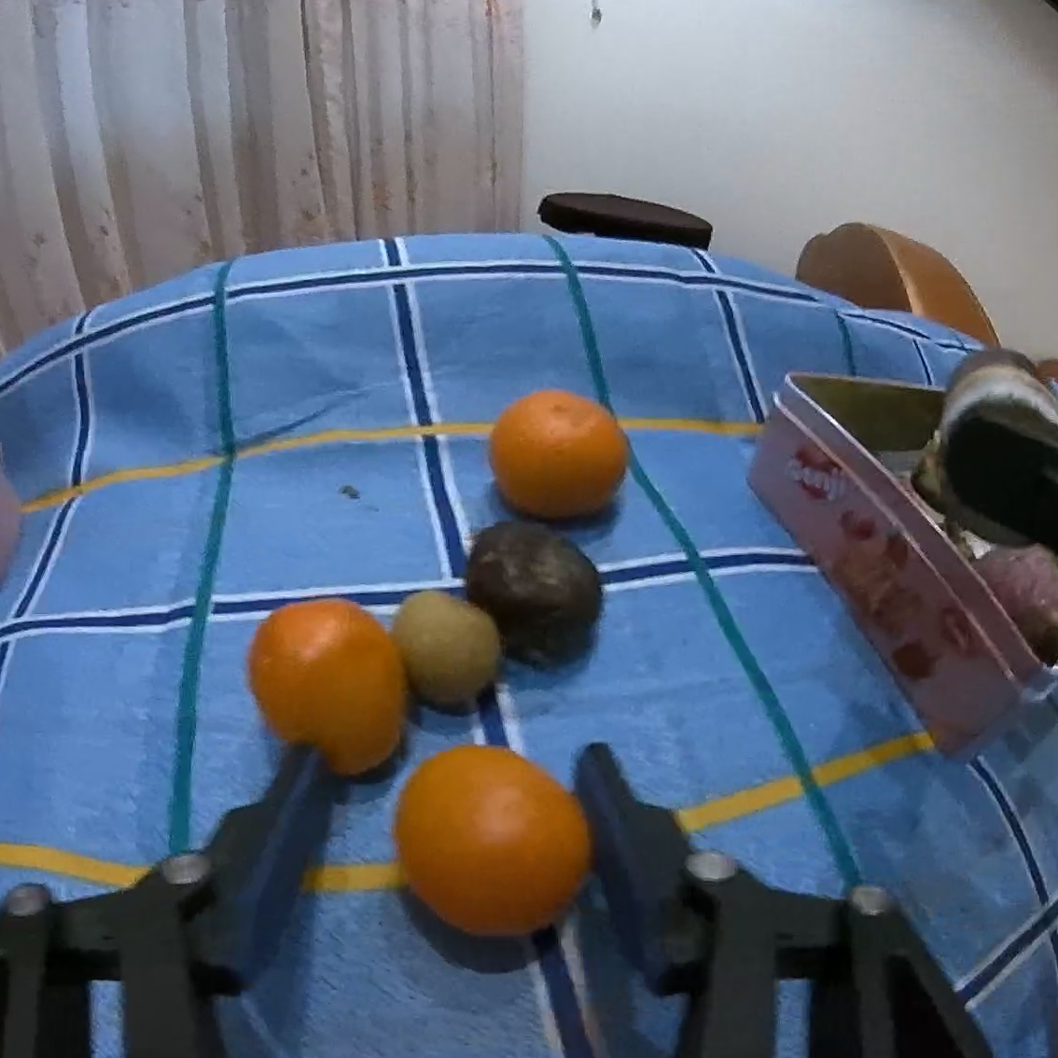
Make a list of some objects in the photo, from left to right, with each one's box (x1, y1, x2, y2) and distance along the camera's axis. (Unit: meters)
1. small tan round fruit: [392, 591, 501, 707], 0.131 m
2. dark brown round fruit: [466, 521, 603, 665], 0.137 m
3. dark round stool: [538, 192, 712, 249], 1.453 m

